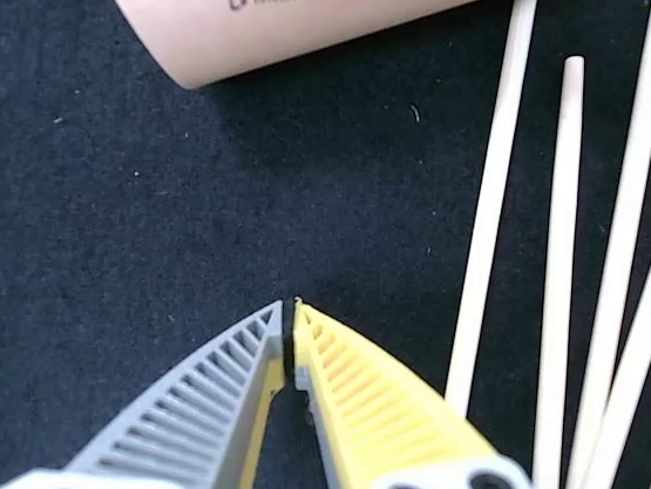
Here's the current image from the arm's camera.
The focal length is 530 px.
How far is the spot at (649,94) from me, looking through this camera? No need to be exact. 5 in
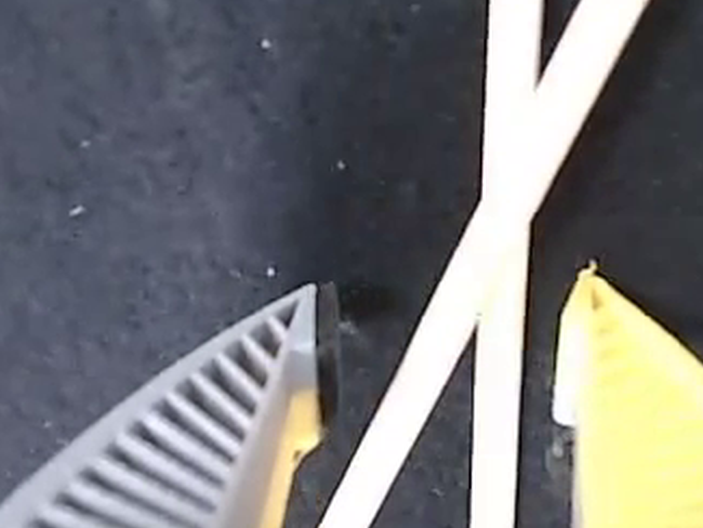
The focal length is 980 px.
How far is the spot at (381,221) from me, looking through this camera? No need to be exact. 5 in
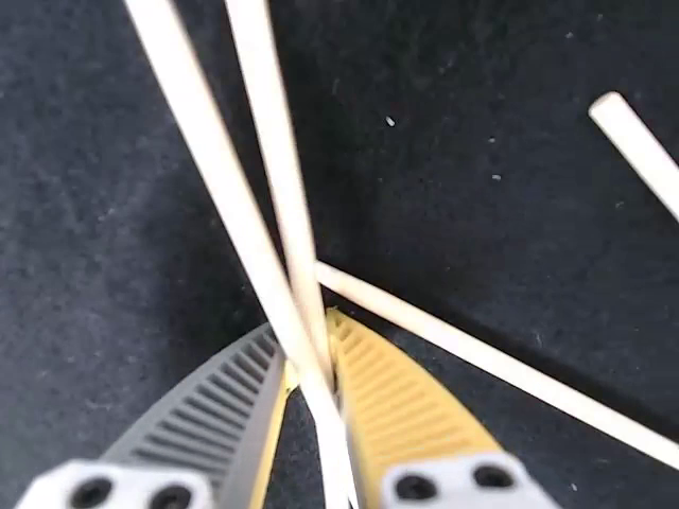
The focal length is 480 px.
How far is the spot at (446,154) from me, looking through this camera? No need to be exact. 5 in
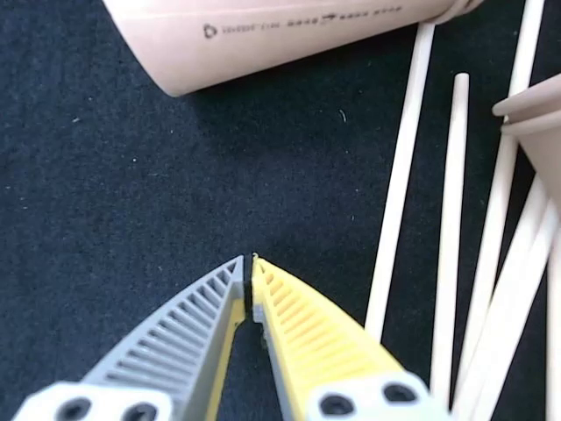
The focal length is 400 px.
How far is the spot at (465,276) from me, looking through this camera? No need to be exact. 5 in
